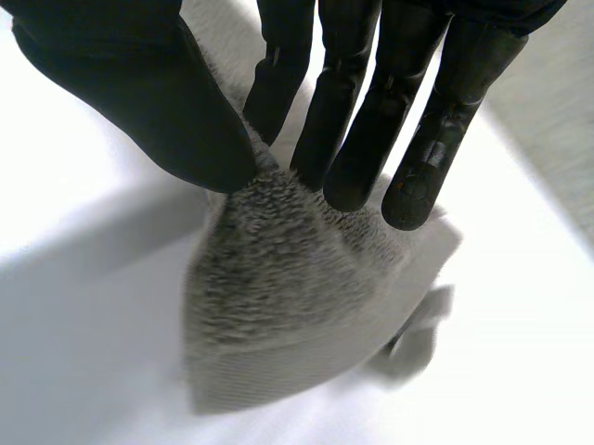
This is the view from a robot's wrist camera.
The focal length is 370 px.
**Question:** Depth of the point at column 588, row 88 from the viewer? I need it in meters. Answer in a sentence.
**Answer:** The depth is 0.495 meters.

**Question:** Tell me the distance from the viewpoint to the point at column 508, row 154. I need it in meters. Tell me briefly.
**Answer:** Roughly 0.497 meters from the viewpoint.

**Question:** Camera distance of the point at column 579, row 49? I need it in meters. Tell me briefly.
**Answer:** Maybe 0.487 meters.

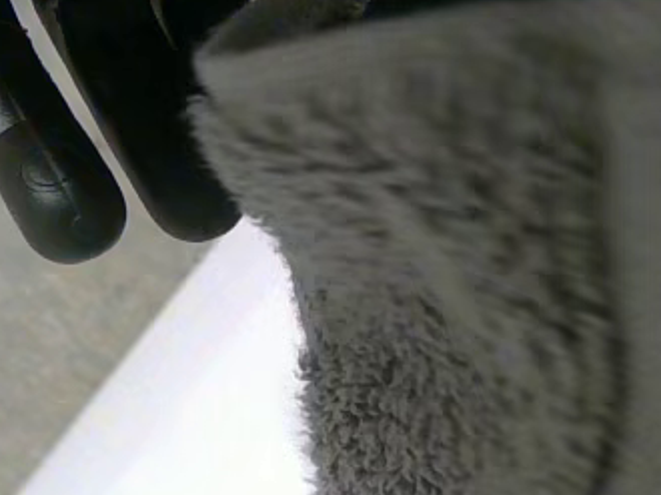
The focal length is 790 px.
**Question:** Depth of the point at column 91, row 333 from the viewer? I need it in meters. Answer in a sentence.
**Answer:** The depth is 0.511 meters.

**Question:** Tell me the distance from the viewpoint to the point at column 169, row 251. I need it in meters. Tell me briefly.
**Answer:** Roughly 0.519 meters from the viewpoint.

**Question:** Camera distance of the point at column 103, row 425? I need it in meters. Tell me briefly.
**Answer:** Maybe 0.443 meters.

